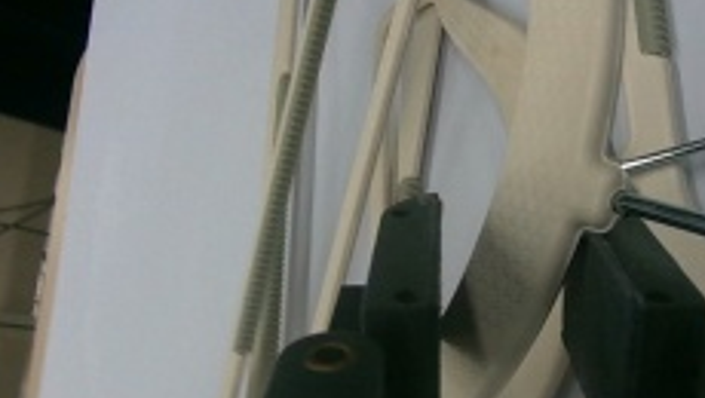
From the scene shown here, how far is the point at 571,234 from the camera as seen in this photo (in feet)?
0.281

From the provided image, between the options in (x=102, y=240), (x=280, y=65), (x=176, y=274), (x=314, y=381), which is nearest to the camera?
(x=314, y=381)

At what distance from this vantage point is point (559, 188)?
0.085m

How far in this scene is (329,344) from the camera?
75 mm

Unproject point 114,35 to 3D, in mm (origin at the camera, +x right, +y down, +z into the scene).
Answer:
(-154, -108, 464)

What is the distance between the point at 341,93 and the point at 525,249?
6.49 inches

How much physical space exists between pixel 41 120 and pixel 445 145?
1200 mm

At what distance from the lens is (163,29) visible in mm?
398

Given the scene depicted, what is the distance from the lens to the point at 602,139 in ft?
0.267

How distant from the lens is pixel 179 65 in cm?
36.9

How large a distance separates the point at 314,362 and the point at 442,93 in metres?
0.141

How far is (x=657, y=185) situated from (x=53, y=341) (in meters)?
0.359

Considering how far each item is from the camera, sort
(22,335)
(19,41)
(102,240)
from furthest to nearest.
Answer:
(22,335) → (19,41) → (102,240)

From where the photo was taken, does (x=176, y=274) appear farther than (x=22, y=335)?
No

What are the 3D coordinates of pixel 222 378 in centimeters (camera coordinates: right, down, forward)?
(-4.7, 6.7, 25.4)

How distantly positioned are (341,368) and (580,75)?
1.81 inches

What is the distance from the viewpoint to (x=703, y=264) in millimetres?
109

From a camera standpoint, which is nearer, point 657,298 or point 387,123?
point 657,298

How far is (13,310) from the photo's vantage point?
1.462 m

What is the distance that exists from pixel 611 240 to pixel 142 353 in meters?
0.268

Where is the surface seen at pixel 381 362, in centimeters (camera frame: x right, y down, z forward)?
(0.3, 1.7, 7.1)

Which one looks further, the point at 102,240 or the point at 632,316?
the point at 102,240

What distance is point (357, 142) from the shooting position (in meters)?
0.229
